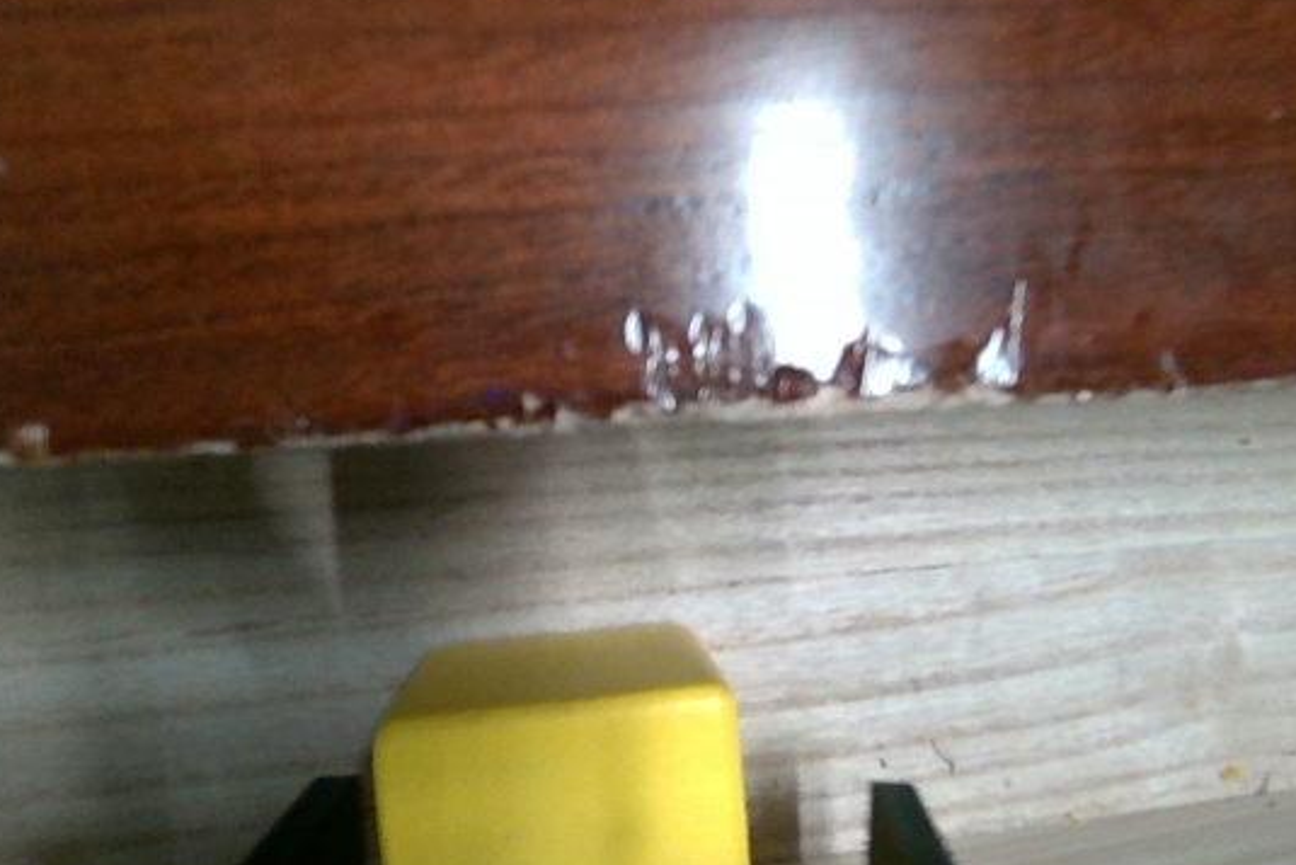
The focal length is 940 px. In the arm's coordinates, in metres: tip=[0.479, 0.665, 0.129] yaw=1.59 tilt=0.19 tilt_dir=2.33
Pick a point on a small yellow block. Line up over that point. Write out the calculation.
Small yellow block: pixel (563, 834)
Spot straight below the gripper: (625, 812)
Error right in the image ≈ -0.011 m
Error up in the image ≈ 0.011 m (as if seen from straight overhead; perspective puts the point's pixel below the landing spot)
Image right, in the arm's axes = (cos(yaw), sin(yaw)) = (cos(1.59), sin(1.59)) = (-0.019, 1.000)
Image up, in the arm's axes = (-sin(yaw), cos(yaw)) = (-1.000, -0.019)
Move = error right · image right + error up · image up = -0.011 · (-0.019, 1.000) + 0.011 · (-1.000, -0.019) = (-0.011, -0.011) m
New position = tip + move = (0.479, 0.665) + (-0.011, -0.011) = (0.468, 0.654) m
Distance to move = √((-0.011)² + (-0.011)²) = 0.016 m
Lined up before moving (within 0.02 m)? 0.016 < 0.02, so yes
